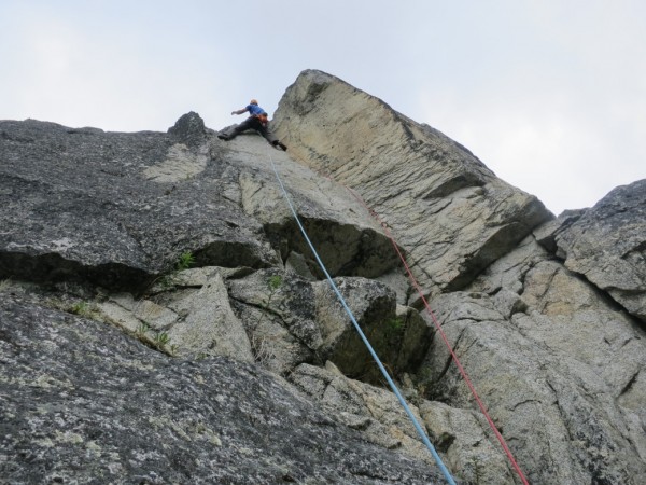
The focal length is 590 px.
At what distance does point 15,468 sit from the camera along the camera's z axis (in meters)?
2.97

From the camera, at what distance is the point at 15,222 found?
23.0 feet

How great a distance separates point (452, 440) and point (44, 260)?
482 centimetres

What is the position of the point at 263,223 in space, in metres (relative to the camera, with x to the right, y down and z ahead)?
(-0.93, -0.29, 9.14)

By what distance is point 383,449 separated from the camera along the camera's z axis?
5.02m

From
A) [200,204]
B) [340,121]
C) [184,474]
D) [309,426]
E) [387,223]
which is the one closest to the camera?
[184,474]

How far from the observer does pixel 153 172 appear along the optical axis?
33.9 feet

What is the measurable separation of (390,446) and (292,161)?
9.70 metres

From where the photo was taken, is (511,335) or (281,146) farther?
(281,146)

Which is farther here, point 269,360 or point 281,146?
point 281,146

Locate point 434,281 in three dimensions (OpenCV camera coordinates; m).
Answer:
(1.87, 0.66, 9.91)

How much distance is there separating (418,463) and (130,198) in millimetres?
5804

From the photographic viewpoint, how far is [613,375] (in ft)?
24.7

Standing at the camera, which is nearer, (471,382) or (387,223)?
(471,382)

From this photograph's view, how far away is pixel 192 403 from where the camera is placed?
4.19m

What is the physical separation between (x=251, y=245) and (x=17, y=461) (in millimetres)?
5153

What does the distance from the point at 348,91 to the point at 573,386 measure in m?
10.6

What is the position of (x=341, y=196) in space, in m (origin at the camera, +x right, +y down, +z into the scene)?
(0.40, -0.96, 12.41)

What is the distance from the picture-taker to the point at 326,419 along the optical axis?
16.5ft

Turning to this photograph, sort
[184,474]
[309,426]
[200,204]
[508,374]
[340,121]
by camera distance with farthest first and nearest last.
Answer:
[340,121]
[200,204]
[508,374]
[309,426]
[184,474]

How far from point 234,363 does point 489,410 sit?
3.52 m

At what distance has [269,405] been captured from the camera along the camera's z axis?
4727 millimetres

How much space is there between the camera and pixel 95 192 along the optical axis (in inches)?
335
